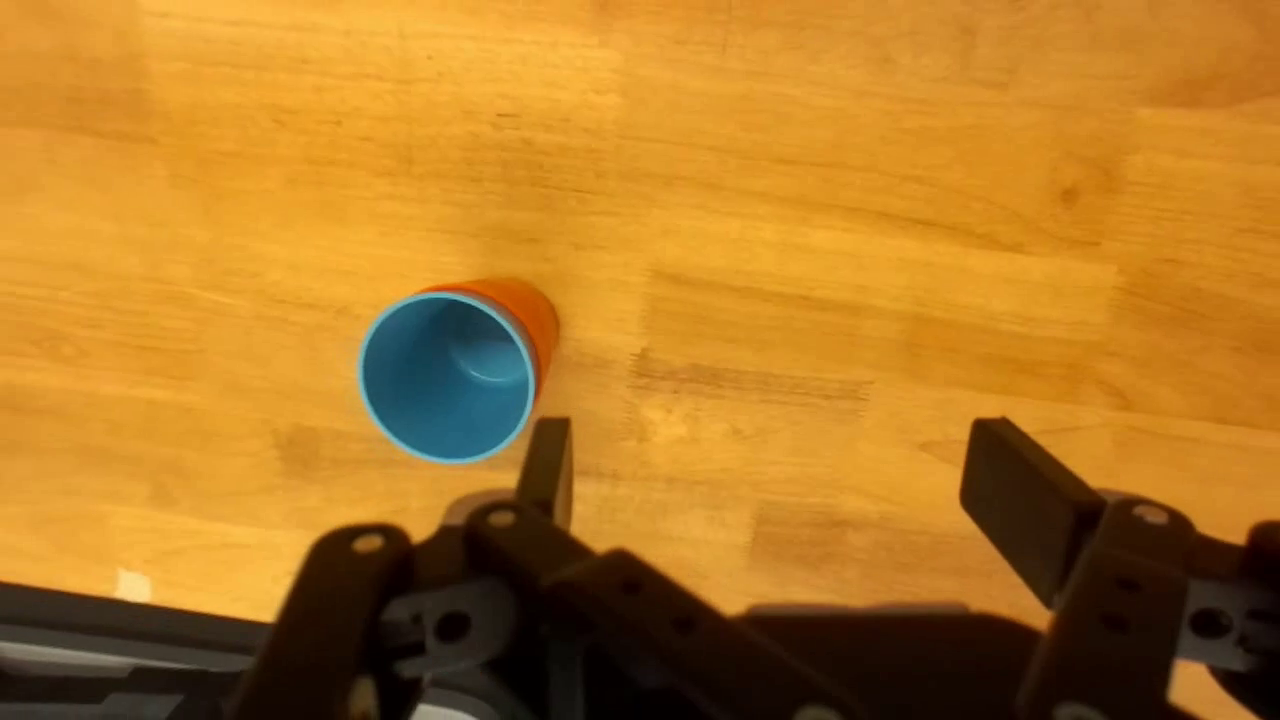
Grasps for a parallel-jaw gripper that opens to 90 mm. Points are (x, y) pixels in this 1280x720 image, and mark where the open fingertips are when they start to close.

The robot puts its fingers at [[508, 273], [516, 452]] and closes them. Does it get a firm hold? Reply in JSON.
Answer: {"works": true}

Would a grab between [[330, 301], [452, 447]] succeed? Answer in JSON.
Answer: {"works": false, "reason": "slips"}

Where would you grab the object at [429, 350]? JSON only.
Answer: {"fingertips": [[416, 284], [534, 423]]}

